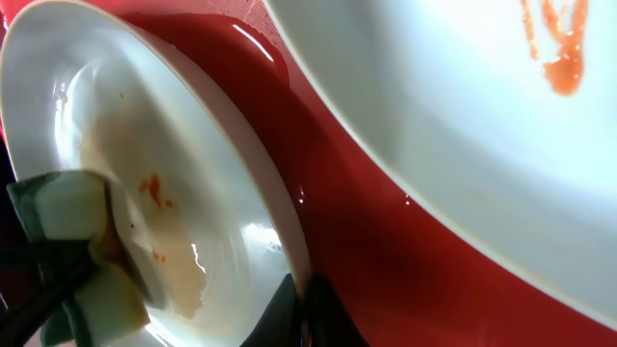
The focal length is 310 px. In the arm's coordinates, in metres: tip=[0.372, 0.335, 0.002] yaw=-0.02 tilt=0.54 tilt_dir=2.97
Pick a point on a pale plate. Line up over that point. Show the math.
Pale plate: at (117, 110)
Spot straight below the gripper: (320, 269)
Offset right in the image: about -0.095 m
Offset up in the image: about 0.045 m
Image right, in the arm's axes = (cos(yaw), sin(yaw)) = (cos(-0.02), sin(-0.02)) = (1.000, -0.020)
Image up, in the arm's axes = (-sin(yaw), cos(yaw)) = (0.020, 1.000)
Move = offset right * image right + offset up * image up = -0.095 * (1.000, -0.020) + 0.045 * (0.020, 1.000) = (-0.094, 0.047) m
Target = tip + move = (0.372, 0.335) + (-0.094, 0.047) = (0.278, 0.382) m
Distance to move = sqrt((-0.094)^2 + 0.047^2) = 0.105 m
Lined up to begin with (within 0.02 m)? 0.105 >= 0.02, so no
